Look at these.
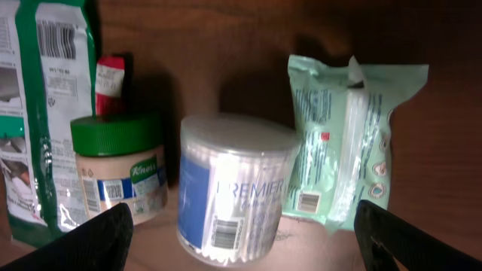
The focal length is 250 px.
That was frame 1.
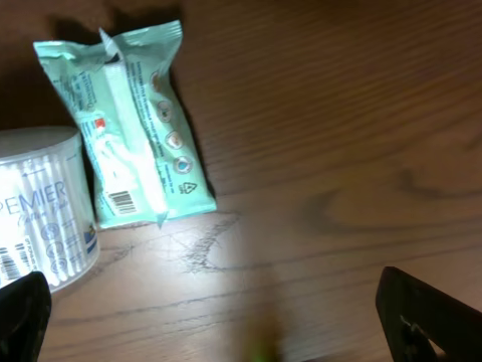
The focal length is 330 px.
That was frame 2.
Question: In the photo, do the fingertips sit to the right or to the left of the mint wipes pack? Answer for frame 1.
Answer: left

